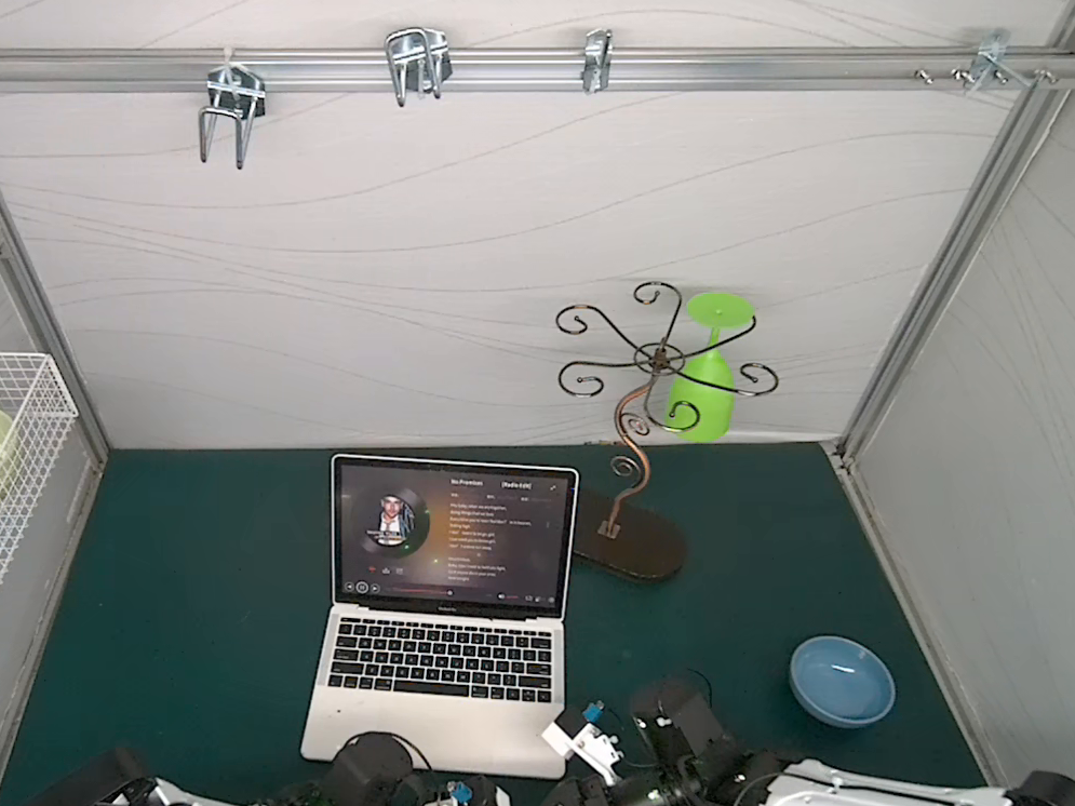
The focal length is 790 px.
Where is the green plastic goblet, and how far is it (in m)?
(703, 388), 0.862 m
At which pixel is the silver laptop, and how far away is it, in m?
(451, 608), 1.034 m
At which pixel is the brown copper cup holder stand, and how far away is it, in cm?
(617, 532), 111.6 cm
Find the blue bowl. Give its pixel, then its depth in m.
(842, 681), 0.975 m
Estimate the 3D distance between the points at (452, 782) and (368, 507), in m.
0.390
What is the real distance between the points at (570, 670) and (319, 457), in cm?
41.2
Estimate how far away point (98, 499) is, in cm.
119.2
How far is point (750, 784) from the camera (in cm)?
65.7
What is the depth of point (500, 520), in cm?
98.9
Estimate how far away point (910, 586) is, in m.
1.140
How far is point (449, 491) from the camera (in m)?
0.977
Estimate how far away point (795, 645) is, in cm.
97.5
